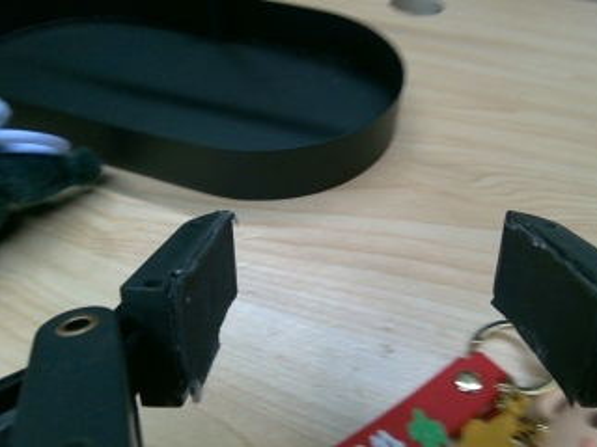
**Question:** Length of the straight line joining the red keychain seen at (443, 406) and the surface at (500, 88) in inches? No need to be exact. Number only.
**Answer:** 9

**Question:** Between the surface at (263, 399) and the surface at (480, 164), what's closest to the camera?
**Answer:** surface at (263, 399)

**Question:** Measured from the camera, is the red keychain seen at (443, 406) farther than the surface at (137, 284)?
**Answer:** Yes

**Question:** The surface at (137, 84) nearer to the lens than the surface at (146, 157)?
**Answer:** No

